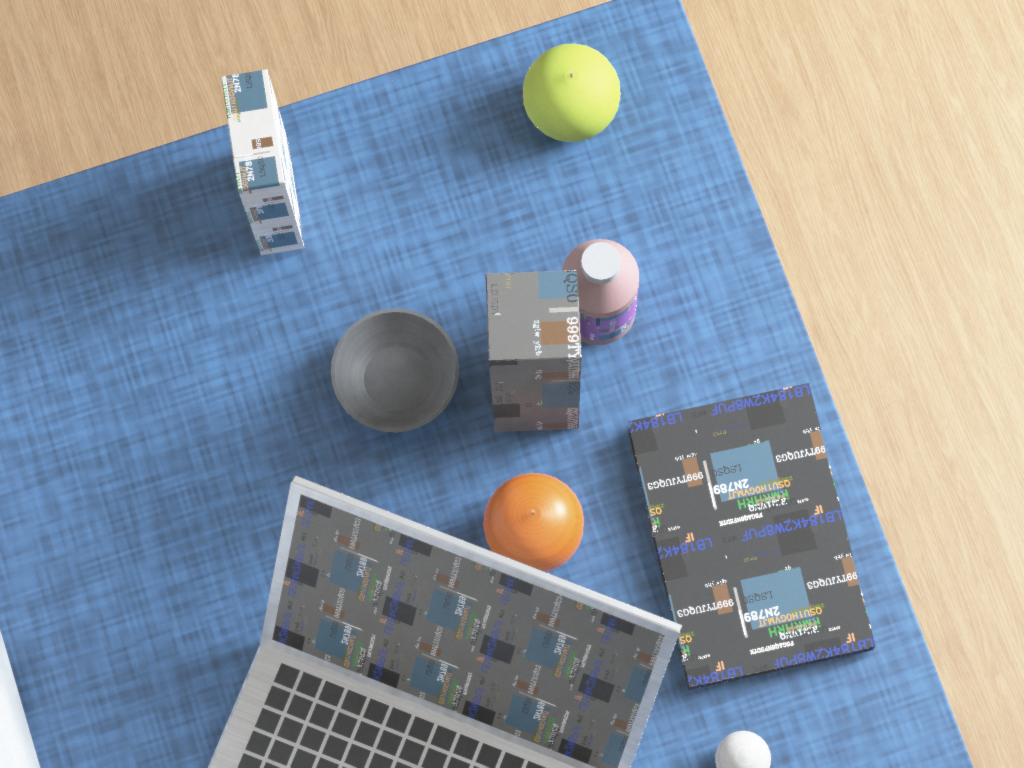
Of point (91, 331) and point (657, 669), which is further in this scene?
point (91, 331)

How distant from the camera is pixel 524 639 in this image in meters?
1.98

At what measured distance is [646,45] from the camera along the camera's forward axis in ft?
7.29

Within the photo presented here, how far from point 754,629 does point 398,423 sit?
1.077 ft

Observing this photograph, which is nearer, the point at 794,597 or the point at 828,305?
the point at 794,597

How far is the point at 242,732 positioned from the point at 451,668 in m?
0.18

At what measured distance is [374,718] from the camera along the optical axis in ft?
6.78

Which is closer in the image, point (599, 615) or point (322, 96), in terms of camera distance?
point (599, 615)

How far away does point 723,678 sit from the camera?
206.3cm

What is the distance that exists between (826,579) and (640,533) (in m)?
0.15

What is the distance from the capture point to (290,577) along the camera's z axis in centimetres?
202.3

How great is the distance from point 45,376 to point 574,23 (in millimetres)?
531

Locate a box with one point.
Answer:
(262,162)

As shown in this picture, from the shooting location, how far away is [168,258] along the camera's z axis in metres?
2.18

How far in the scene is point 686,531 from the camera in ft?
6.87

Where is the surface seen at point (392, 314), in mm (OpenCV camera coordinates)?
(-97, -56, 2135)

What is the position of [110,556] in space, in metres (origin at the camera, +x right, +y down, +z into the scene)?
(-0.322, 0.138, 2.116)

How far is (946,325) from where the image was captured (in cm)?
280.3
